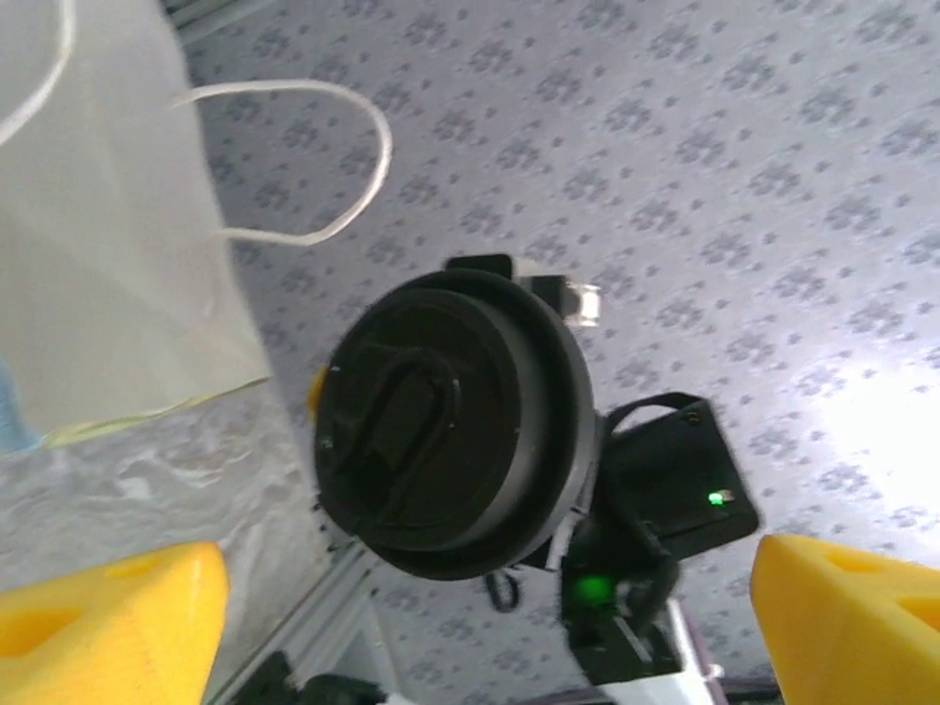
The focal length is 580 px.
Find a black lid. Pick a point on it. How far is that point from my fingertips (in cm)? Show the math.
Where the fingertips would meet: at (485, 570), depth ≈ 9.3 cm
Black lid: at (456, 447), depth ≈ 14.7 cm
Ahead = object depth − fingertip depth = 14.7 − 9.3 = 5.4 cm
Right of the fingertips ≈ -0.7 cm
Down from the fingertips ≈ -1.1 cm
Total distance = √(ahead² + right² + down²) = √(5.4² + (-0.7)² + (-1.1)²) = 5.6 cm
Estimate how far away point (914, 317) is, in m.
0.613
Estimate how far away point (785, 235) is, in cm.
62.9
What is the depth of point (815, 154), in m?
0.610
